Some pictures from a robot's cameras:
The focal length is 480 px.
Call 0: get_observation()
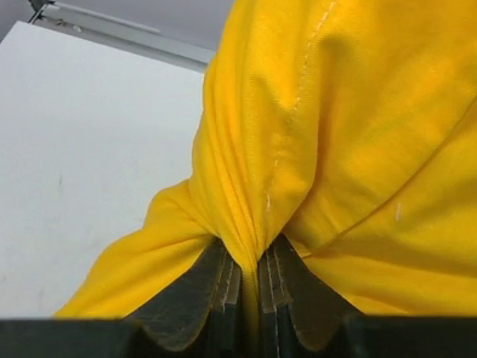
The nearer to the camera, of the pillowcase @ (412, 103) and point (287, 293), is point (287, 293).
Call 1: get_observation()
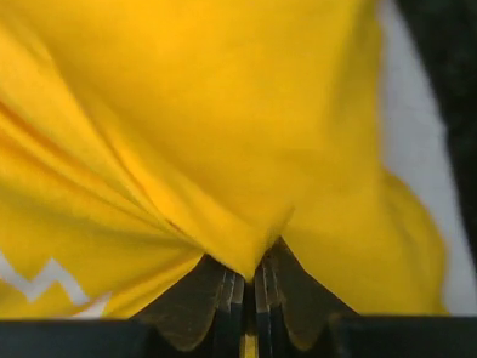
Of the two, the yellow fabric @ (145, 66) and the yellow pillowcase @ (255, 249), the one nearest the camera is the yellow pillowcase.
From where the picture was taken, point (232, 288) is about 3.8 inches away.
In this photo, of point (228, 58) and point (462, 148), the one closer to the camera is point (228, 58).
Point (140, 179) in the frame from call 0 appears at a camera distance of 19.7 inches.
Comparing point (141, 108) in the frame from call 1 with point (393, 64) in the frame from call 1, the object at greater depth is point (393, 64) in the frame from call 1.
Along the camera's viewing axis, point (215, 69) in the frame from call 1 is 7.0 inches out.
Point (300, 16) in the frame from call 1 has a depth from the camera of 7.2 inches.
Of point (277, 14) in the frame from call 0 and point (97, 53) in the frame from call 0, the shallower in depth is point (277, 14) in the frame from call 0.
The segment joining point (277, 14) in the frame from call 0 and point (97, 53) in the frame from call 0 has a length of 18.5 inches.
